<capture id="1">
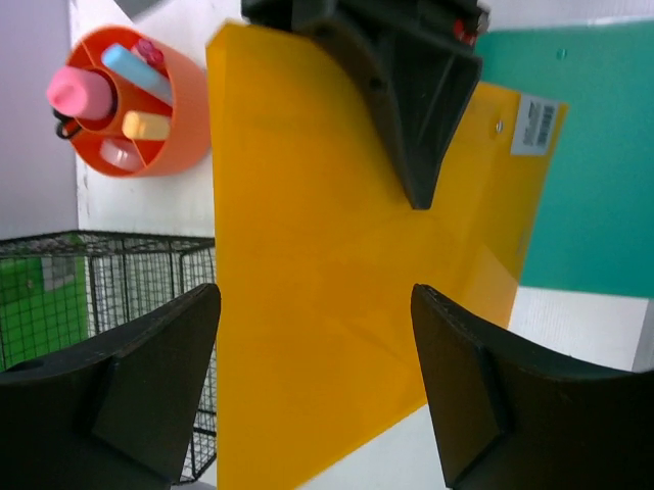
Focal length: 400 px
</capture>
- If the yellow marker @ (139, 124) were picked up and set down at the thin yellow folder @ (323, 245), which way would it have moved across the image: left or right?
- Right.
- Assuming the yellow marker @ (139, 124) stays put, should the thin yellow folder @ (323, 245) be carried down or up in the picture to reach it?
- Up.
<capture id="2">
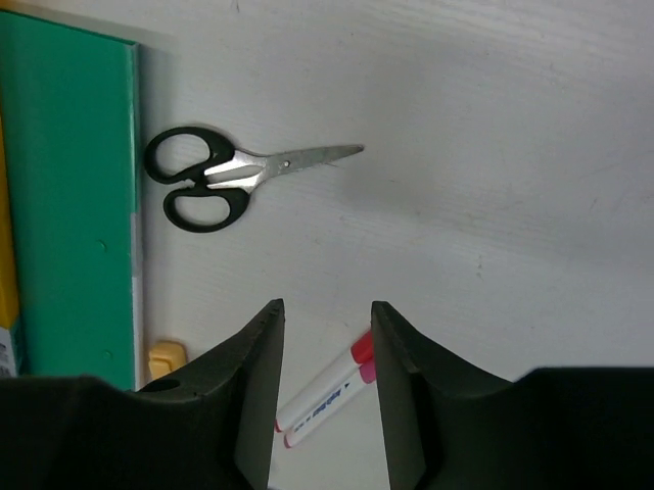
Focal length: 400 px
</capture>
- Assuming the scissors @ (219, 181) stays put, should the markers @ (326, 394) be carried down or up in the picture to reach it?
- Up.
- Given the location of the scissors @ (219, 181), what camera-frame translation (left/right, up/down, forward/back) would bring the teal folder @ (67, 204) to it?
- Right: 9.3 centimetres; up: 1.0 centimetres; back: 1.5 centimetres.
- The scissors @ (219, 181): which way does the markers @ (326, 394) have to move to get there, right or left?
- Left.
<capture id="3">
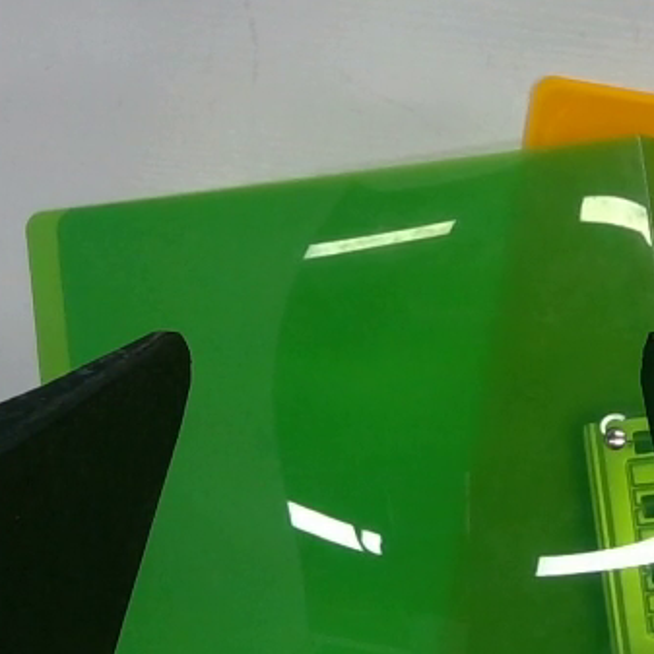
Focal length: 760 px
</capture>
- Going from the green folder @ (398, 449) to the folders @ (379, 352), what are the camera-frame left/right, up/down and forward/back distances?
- Left: 0.7 centimetres; up: 3.6 centimetres; forward: 0.3 centimetres.
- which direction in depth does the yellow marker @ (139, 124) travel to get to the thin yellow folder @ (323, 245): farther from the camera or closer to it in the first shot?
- Closer.
